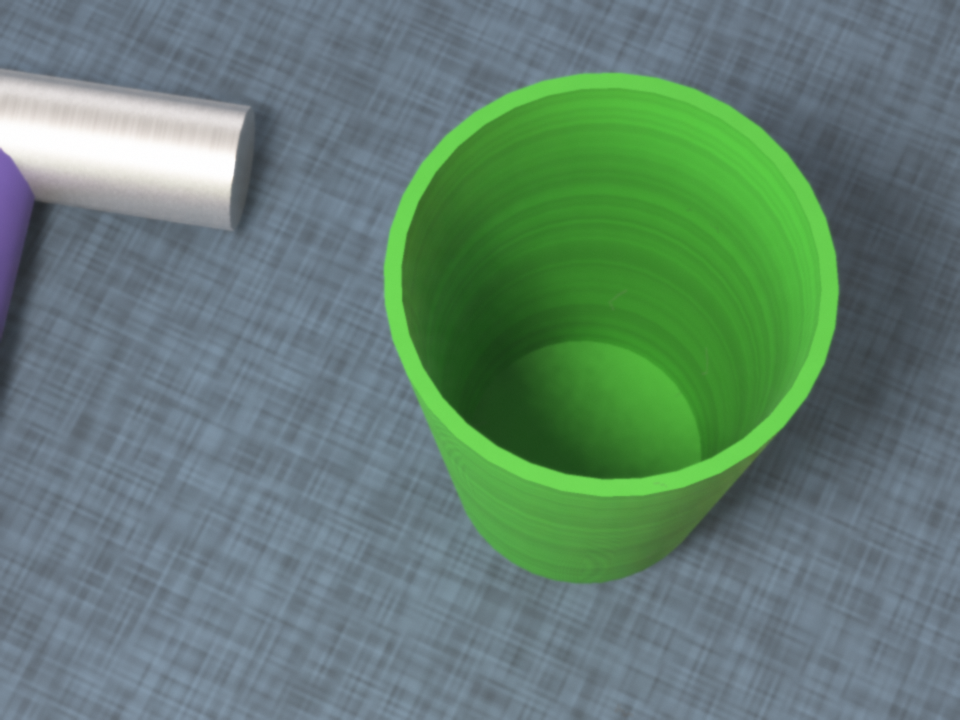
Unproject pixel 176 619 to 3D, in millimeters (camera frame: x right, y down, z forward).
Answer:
(-63, 54, 532)

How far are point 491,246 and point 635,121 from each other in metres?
0.044

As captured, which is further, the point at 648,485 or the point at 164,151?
the point at 164,151

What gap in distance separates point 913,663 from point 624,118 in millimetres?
139

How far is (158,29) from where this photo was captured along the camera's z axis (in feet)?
1.893

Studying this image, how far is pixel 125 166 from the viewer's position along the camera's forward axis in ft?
1.770

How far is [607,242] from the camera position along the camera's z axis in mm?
509

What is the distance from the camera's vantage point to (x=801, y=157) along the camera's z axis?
56.8 cm

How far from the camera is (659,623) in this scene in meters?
0.532

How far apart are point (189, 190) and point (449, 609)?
10.3cm

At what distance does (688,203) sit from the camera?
48.6 centimetres

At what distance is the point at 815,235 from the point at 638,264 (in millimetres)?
70

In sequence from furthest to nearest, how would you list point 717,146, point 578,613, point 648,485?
point 578,613 > point 717,146 > point 648,485

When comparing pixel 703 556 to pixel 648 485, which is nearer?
pixel 648 485

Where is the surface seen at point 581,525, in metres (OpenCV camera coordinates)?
(0.018, 0.030, 0.464)

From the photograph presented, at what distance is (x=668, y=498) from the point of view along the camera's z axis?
443mm

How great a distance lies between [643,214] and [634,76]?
1.72 inches

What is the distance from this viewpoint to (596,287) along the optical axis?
0.527 metres

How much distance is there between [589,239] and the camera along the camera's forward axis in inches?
20.02

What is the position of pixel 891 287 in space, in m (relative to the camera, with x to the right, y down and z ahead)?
(0.089, -0.016, 0.558)

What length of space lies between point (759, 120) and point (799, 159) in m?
0.013

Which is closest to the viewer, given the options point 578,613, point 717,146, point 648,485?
point 648,485
